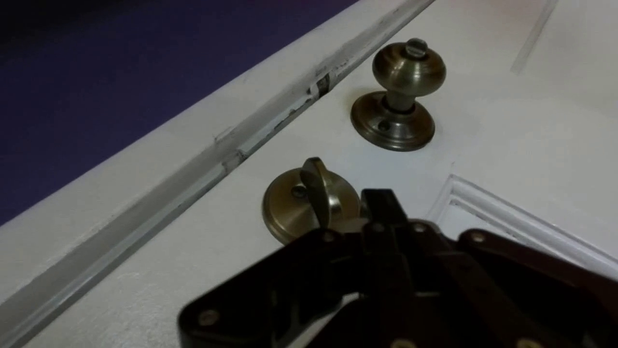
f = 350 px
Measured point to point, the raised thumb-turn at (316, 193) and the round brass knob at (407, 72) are 4.2 inches apart.
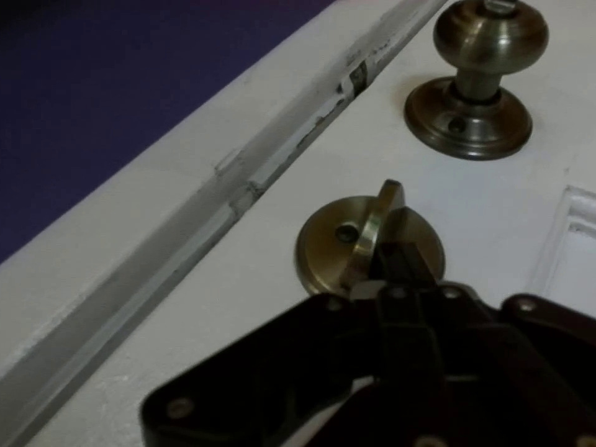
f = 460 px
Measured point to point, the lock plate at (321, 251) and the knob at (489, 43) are 4.8 inches apart.
